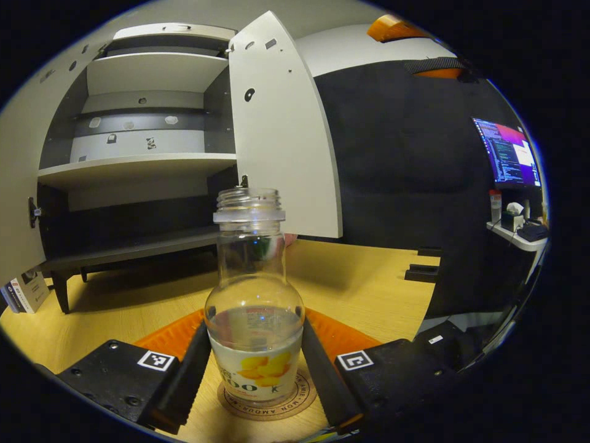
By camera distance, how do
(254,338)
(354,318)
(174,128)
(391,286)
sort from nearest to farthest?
(254,338), (354,318), (391,286), (174,128)

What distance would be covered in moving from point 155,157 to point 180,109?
0.42 metres

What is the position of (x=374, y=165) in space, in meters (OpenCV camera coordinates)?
(0.527, -0.398, 1.155)

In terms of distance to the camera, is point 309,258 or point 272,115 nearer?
point 272,115

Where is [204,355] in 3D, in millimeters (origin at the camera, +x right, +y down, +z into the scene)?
(-51, 97, 86)

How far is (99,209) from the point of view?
0.36m

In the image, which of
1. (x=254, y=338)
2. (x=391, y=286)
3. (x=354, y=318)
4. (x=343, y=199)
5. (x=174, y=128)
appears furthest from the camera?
(x=343, y=199)

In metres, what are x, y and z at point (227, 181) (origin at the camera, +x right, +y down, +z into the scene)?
(-0.175, -0.120, 0.484)

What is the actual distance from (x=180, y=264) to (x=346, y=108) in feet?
4.61

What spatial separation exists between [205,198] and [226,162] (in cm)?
22.1

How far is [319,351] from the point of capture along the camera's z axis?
0.09 metres

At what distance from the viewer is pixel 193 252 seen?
0.64 m

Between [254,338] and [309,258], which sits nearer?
[254,338]

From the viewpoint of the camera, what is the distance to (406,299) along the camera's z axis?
0.973 ft

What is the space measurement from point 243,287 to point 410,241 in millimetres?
1338

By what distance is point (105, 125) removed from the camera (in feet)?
1.08

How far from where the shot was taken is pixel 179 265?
1.811 ft

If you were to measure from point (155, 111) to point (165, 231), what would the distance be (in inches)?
19.28

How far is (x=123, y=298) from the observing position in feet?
0.97

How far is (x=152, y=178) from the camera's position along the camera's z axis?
442mm

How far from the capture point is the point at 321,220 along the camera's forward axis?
280 mm

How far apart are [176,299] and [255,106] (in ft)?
1.65

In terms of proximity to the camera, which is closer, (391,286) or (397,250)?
(391,286)
